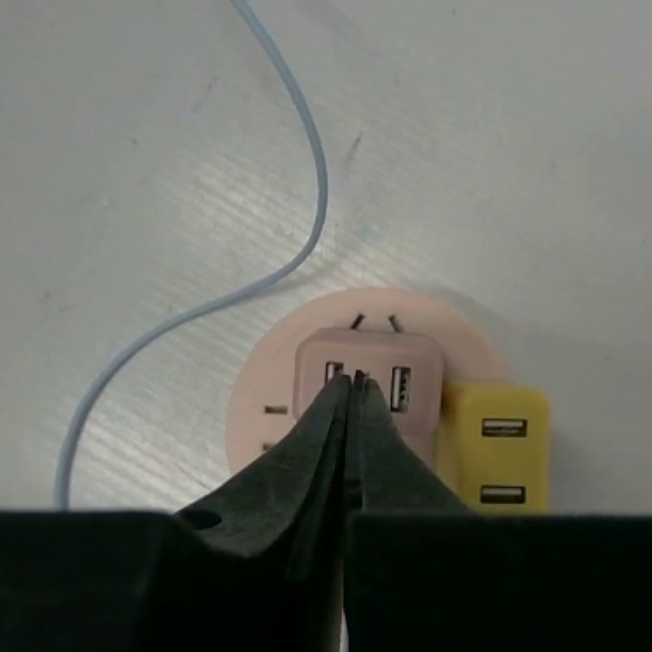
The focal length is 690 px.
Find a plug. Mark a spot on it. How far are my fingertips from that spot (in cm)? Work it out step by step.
Where the fingertips would meet: pixel (351, 395), depth: about 14.9 cm
Plug: pixel (492, 443), depth: about 18.6 cm
Forward = object depth - fingertip depth = 18.6 - 14.9 = 3.7 cm
Right of the fingertips: about 3.7 cm
Down from the fingertips: about 1.8 cm
Distance = sqrt(forward^2 + right^2 + down^2) = sqrt(3.7^2 + 3.7^2 + 1.8^2) = 5.5 cm
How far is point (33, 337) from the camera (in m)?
0.270
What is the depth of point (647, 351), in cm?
25.9
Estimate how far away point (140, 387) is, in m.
0.267
